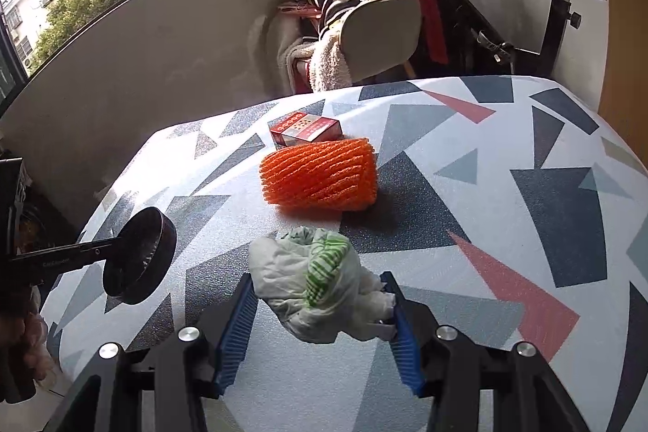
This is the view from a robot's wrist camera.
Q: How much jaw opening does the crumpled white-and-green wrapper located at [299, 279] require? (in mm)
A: Approximately 52 millimeters.
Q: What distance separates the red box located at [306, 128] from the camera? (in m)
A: Approximately 0.368 meters.
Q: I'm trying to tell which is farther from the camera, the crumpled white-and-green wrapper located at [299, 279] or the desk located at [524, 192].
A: The desk.
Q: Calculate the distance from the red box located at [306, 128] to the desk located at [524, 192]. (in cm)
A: Approximately 27.8 centimeters.
